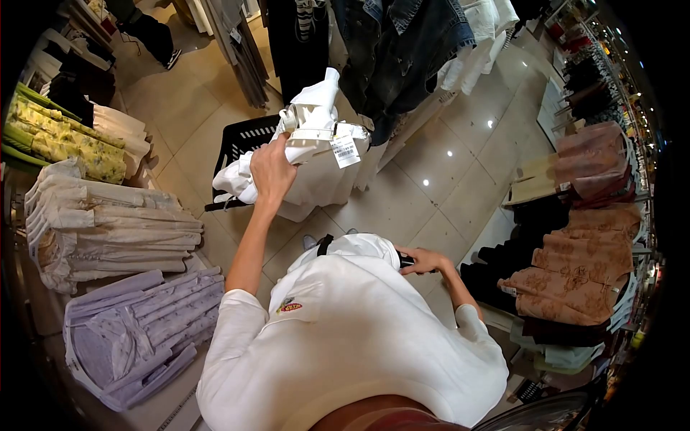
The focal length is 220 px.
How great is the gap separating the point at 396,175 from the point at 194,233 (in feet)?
4.548

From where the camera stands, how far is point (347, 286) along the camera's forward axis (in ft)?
1.127

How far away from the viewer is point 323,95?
1.370 ft

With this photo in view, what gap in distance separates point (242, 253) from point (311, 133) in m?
0.247

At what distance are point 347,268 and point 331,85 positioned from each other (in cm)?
37.7

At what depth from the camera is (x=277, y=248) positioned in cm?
136.2

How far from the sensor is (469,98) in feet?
4.812

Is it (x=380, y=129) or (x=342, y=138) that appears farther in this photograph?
(x=380, y=129)

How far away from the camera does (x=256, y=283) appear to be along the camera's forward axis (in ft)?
1.284

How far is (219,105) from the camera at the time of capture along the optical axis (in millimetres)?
1488

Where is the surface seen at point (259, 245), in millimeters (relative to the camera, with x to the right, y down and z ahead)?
(-135, 77, 380)

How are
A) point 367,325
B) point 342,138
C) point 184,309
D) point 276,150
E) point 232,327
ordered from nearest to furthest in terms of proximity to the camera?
1. point 367,325
2. point 232,327
3. point 276,150
4. point 342,138
5. point 184,309

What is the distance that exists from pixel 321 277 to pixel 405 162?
127.3cm

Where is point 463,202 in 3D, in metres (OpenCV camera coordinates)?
(0.973, -0.003, 1.459)

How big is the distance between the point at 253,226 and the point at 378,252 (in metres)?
0.308

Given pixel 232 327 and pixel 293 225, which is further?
pixel 293 225

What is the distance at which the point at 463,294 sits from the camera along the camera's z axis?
411mm

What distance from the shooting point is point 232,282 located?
36.8 cm

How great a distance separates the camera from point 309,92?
0.426 m

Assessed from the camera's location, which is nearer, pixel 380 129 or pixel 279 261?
pixel 380 129

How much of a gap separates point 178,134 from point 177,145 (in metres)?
0.102

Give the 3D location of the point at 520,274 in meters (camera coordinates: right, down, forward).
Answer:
(0.885, 0.340, 0.723)

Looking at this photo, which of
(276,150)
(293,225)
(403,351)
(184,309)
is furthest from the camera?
(293,225)
